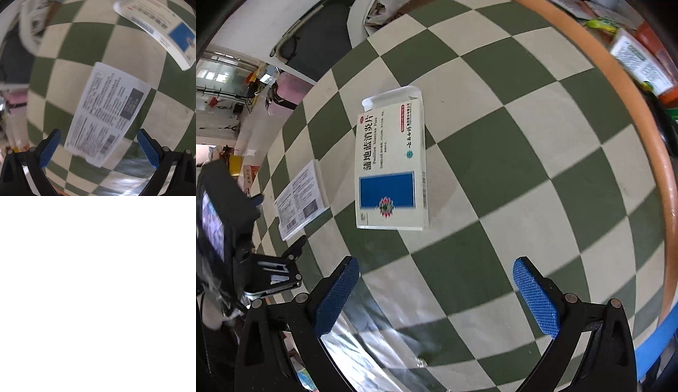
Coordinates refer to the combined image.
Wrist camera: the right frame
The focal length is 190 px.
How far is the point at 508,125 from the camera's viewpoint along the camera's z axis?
0.490 feet

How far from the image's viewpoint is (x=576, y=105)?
0.127 meters

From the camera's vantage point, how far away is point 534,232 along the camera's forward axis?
0.147m

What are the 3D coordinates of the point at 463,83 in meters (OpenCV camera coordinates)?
(0.029, -0.123, 0.157)

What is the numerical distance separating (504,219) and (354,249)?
0.165m

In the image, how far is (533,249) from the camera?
0.148 m

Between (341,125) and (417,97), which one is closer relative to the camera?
(417,97)

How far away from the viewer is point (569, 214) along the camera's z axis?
13.7 centimetres

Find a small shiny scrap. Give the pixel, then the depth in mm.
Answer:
[420, 362], 185 mm

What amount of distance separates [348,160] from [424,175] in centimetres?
10.0

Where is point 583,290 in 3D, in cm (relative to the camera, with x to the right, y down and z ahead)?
(15.6, 8.9, 13.2)

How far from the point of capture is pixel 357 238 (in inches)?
7.75

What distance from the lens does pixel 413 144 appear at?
16.0cm

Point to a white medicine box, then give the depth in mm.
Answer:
(390,162), 166 mm

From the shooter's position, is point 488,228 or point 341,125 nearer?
point 488,228

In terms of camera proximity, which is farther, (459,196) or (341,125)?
(341,125)

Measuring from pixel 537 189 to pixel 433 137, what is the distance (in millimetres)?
107

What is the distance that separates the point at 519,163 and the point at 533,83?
0.091m

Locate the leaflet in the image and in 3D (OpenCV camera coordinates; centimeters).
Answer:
[299, 199], at (-20.0, -0.8, 21.9)

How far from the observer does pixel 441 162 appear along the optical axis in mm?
168
